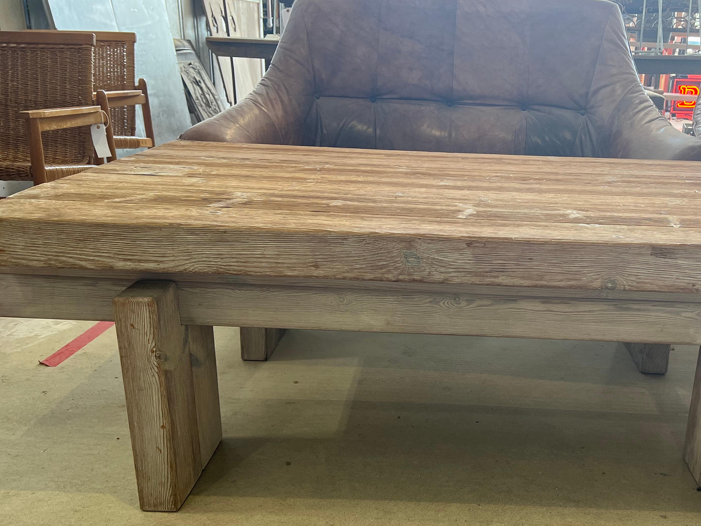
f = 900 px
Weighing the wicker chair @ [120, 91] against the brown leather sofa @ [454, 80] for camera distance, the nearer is the brown leather sofa.
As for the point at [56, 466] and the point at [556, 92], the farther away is the point at [556, 92].
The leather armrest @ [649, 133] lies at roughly 7 ft from the camera.
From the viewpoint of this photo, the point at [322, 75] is 7 ft away.
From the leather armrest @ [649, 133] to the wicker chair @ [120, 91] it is 6 ft.
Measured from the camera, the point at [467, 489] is 5 ft away.
